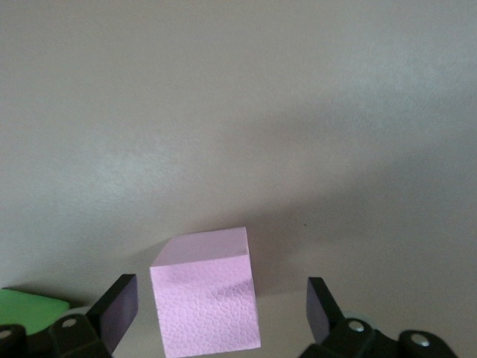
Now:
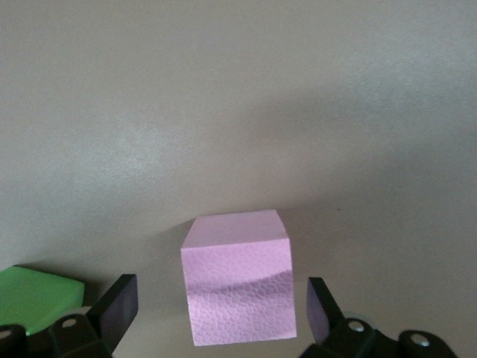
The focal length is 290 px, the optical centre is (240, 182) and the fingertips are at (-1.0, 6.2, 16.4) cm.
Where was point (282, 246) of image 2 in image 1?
[242, 262]
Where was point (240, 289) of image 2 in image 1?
[206, 303]
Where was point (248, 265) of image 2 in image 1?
[212, 281]
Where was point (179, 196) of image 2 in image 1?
[156, 218]
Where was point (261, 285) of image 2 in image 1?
[225, 299]
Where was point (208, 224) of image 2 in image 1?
[180, 243]
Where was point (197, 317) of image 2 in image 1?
[168, 331]
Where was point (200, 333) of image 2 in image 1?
[171, 345]
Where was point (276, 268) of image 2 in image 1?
[238, 283]
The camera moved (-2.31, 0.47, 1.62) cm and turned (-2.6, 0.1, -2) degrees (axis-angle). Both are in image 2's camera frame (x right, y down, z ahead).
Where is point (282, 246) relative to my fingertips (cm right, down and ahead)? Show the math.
Match in image 1: (242, 262)
Lens distortion: small
Without the rotation = (242, 262) rotated by (2.6, -0.1, 2) degrees = (239, 248)
Disparity in x = 239 − 282 = -43 px
Pixels from centre = 239 − 240 = -1 px
Depth = (focal length × move right − pixels from centre × move ahead) / disparity = (290 × (-2.31) − (-1) × 1.62) / (-43) = (-669.9 − (-1.62)) / (-43) = -668.28 / (-43) = 15.5 cm
Right of the camera = (x − centre x) × depth / focal length = (282 − 240) × 15.5 / 290 = 2.2 cm
Down from the camera = (y − centre y) × depth / focal length = (246 − 182) × 15.5 / 290 = 3.4 cm
From the fingertips = (right, down, depth) − fingertips = (2.2, 3.4, 15.5) − (-1.0, 6.2, 16.4) = (3.2, -2.8, -0.9) cm
Would the fingertips close on that exact spot? no
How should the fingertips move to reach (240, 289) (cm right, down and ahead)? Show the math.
Match in image 1: (206, 303)
Lens distortion: small
Without the rotation = (206, 303) rotated by (2.6, -0.1, 2) degrees = (202, 287)
Disparity in x = 202 − 240 = -38 px
Pixels from centre = 202 − 240 = -38 px
Depth = (focal length × move right − pixels from centre × move ahead) / disparity = (290 × (-2.31) − (-38) × 1.62) / (-38) = (-669.9 − (-61.56)) / (-38) = -608.34 / (-38) = 16.0 cm
Right of the camera = (x − centre x) × depth / focal length = (240 − 240) × 16.0 / 290 = 0.0 cm
Down from the camera = (y − centre y) × depth / focal length = (289 − 182) × 16.0 / 290 = 5.9 cm
From the fingertips = (right, down, depth) − fingertips = (0.0, 5.9, 16.0) − (-1.0, 6.2, 16.4) = (1.0, -0.3, -0.4) cm
Would the fingertips close on that exact spot? yes
